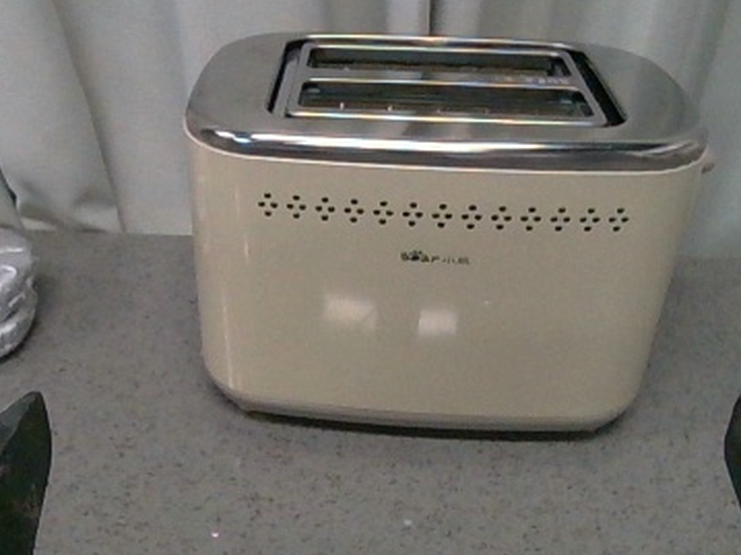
Q1. How far must the fingertips go to be at the toaster?
A1. 29.3 centimeters

